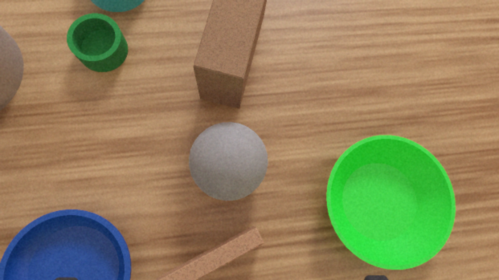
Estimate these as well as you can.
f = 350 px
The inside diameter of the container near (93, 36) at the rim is 0.031 metres.
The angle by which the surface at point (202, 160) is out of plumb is 50 deg.
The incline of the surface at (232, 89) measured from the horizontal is 90 deg.
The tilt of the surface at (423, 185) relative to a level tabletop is 50 deg.
